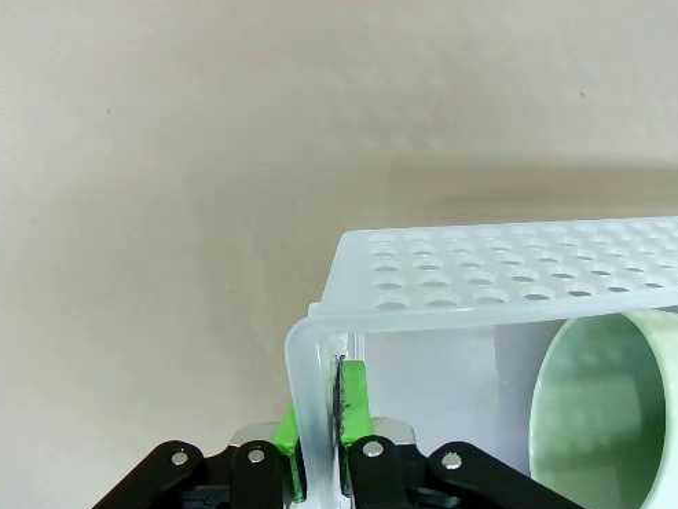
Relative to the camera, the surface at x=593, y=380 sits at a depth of 18.8 centimeters.
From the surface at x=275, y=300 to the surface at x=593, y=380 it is 13.9 centimeters.
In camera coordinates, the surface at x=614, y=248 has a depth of 13.0 centimeters.
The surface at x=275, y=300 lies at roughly 20.4 centimeters from the camera.
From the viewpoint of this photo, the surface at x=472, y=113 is 16.7 centimeters away.
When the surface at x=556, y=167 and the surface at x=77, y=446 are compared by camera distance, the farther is the surface at x=77, y=446.
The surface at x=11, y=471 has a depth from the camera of 28.9 centimeters.
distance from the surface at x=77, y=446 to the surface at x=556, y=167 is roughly 30.1 centimeters
